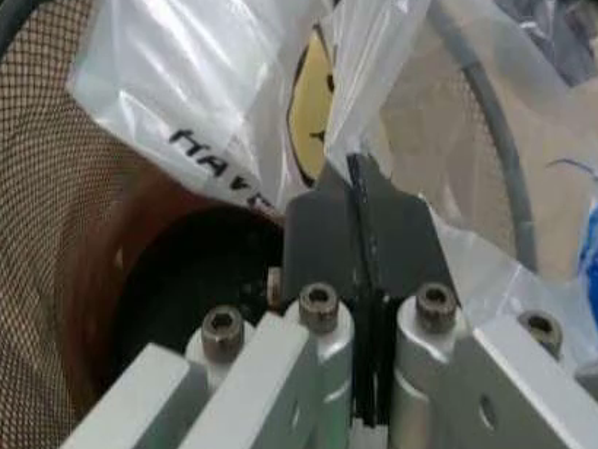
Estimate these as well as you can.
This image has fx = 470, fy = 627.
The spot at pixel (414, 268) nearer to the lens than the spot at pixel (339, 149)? yes
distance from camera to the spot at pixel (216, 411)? I'd say 69 mm.
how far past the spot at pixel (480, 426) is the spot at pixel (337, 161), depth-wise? 50 mm, approximately.
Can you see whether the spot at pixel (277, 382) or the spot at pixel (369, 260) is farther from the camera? The spot at pixel (369, 260) is more distant.
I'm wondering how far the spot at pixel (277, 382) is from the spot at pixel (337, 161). About 67 mm apart.
